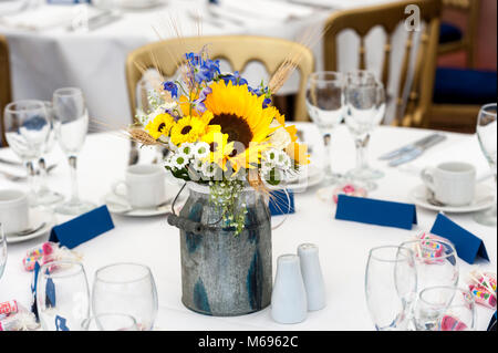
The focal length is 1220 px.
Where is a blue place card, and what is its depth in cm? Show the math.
Pixel: (376, 211)
Endpoints: (338, 206), (416, 218)
Apparent size = sqrt((416 - 338)^2 + (218 - 206)^2) = 79 px
Real size ≈ 11.5 cm
Depth = focal length * real size / apparent size = 1220 * 11.5 / 79 = 177.6 cm
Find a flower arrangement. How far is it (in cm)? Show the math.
Pixel: (220, 133)
Endpoints: (158, 86), (284, 182)
Apparent size = sqrt((284 - 158)^2 + (182 - 86)^2) = 158 px
Real size ≈ 18.6 cm
Depth = focal length * real size / apparent size = 1220 * 18.6 / 158 = 143.6 cm
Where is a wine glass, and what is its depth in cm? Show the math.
Pixel: (71, 141)
Endpoints: (69, 87), (75, 214)
Apparent size = sqrt((75 - 69)^2 + (214 - 87)^2) = 127 px
Real size ≈ 19.5 cm
Depth = focal length * real size / apparent size = 1220 * 19.5 / 127 = 187.3 cm
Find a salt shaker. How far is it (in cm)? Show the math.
Pixel: (289, 291)
Endpoints: (288, 255), (289, 322)
Apparent size = sqrt((289 - 288)^2 + (322 - 255)^2) = 67 px
Real size ≈ 8.2 cm
Depth = focal length * real size / apparent size = 1220 * 8.2 / 67 = 149.3 cm
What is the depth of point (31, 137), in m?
1.887
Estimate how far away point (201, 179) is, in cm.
145.1
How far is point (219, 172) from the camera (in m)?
1.427
